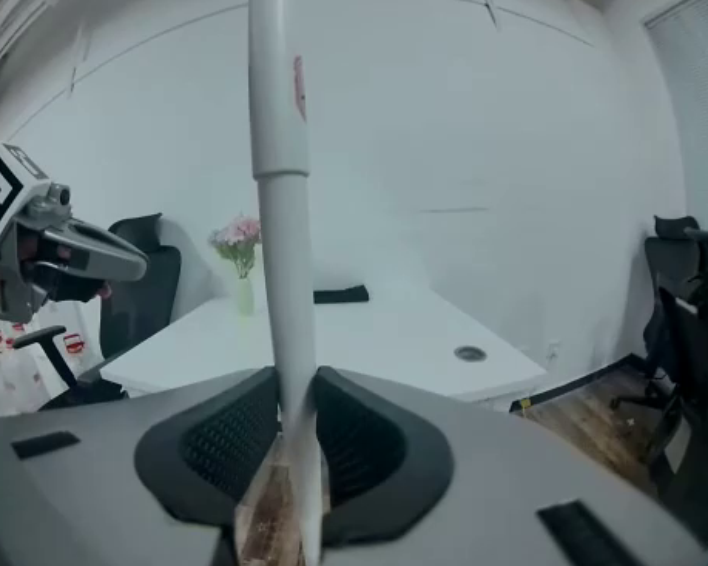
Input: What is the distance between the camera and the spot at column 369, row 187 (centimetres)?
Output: 83.3 cm
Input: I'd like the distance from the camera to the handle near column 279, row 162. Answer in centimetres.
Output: 7.6 cm
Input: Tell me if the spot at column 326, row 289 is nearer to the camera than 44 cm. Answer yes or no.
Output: no
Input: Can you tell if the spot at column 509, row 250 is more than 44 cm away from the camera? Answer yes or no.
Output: yes
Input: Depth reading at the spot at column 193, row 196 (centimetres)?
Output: 75.4 cm
